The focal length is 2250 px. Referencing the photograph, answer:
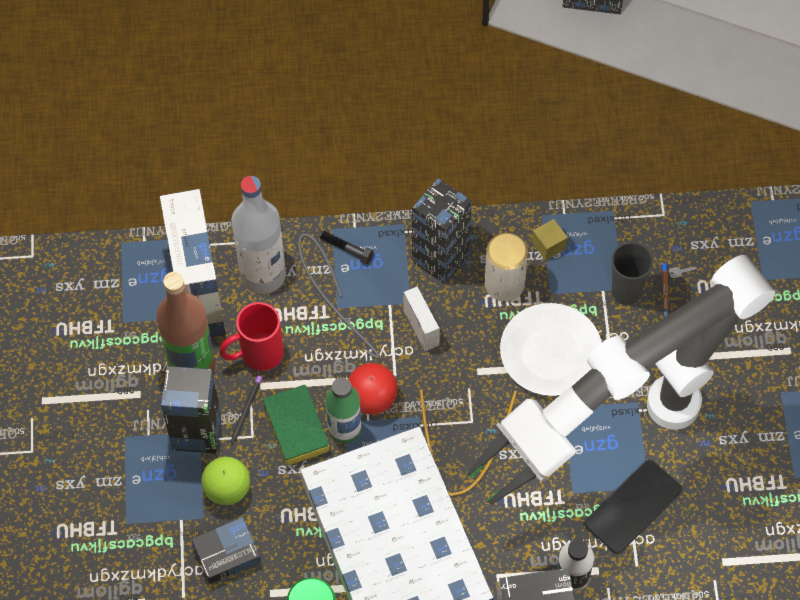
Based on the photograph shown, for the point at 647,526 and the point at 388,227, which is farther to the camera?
the point at 388,227

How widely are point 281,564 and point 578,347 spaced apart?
60.0 centimetres

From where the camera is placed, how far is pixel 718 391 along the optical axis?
11.852 ft

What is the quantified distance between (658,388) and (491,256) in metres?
0.34

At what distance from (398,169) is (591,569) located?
1.52 metres

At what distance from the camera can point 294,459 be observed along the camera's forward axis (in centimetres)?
354.7

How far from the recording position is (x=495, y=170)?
473.8 centimetres

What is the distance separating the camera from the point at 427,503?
3.47m

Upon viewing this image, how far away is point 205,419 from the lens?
11.316ft

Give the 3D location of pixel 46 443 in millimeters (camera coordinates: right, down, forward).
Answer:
(-564, 229, 3581)

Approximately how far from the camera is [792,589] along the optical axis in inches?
136.34

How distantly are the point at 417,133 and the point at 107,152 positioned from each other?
65.9cm

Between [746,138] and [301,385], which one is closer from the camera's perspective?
[301,385]

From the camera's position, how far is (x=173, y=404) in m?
3.41

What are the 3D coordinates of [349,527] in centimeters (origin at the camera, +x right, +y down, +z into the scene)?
(-7.8, 35.0, 345.3)

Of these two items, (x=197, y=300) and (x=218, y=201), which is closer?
(x=197, y=300)

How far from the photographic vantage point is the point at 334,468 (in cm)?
349.7

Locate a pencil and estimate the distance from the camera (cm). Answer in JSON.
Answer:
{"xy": [665, 289], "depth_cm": 368.6}
